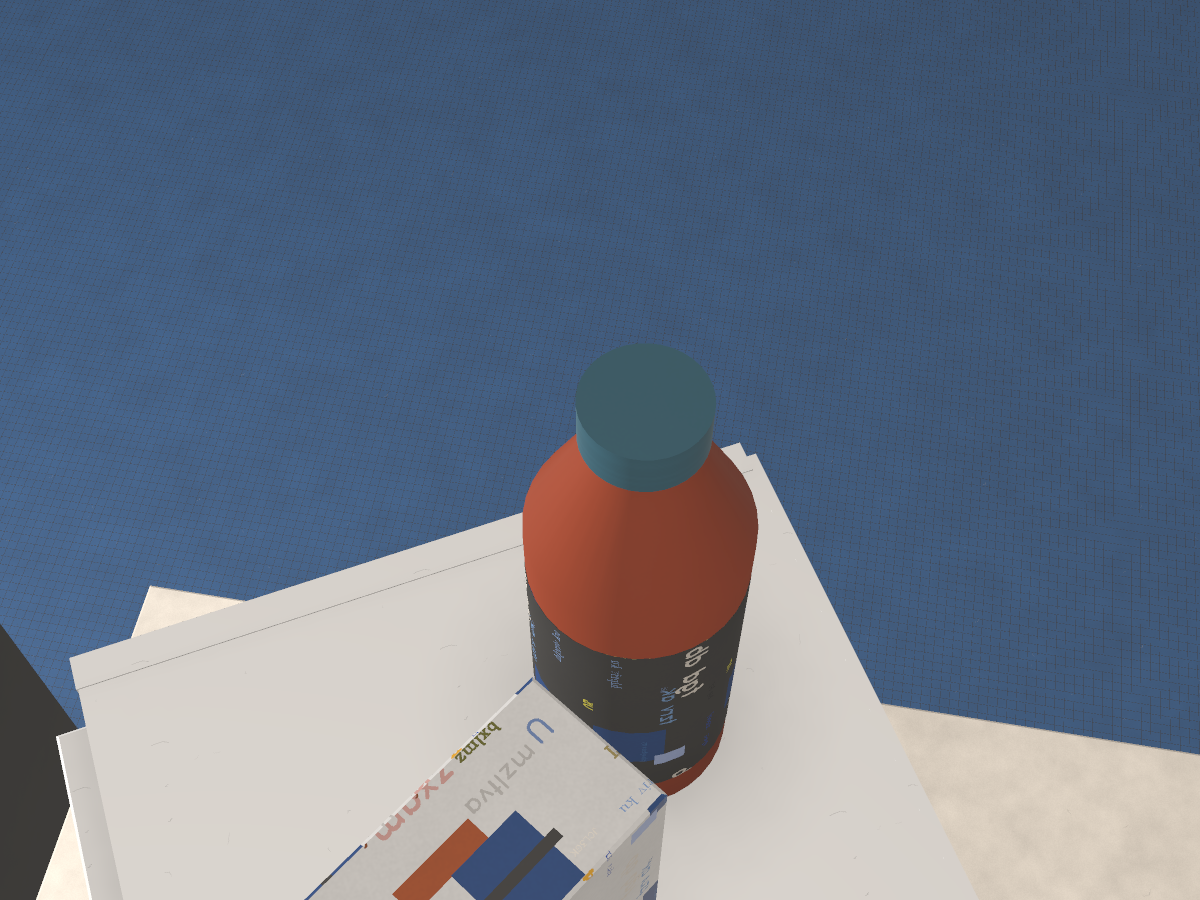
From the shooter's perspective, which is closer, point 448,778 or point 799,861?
point 448,778

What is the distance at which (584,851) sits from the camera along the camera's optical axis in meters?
0.284

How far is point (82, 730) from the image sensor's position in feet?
1.622

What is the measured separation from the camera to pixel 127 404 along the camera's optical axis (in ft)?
7.446

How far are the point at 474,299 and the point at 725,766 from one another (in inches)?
76.18

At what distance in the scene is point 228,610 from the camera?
50.1cm

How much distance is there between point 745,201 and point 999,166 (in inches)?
16.25

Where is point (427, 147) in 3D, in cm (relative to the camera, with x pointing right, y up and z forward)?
(-27.6, 48.3, 253.0)

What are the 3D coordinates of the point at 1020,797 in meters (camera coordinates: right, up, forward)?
(0.306, -0.253, 1.154)

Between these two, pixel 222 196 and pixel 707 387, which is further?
pixel 222 196

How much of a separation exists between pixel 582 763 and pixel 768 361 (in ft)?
6.700

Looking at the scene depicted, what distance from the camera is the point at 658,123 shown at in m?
2.558

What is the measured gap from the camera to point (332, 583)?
506 millimetres

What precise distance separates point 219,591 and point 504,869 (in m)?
1.898

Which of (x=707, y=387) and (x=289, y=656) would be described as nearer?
(x=707, y=387)

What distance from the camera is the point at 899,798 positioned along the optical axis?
46.9 centimetres

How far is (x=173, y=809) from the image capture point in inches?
18.40
